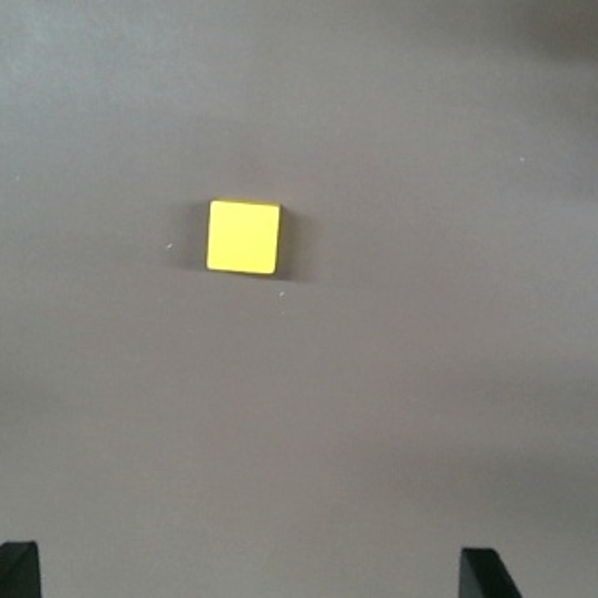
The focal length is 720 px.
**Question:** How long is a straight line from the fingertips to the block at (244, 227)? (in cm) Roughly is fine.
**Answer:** Approx. 37 centimetres

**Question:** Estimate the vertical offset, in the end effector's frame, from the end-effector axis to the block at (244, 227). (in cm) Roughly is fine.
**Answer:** Up: 7 centimetres

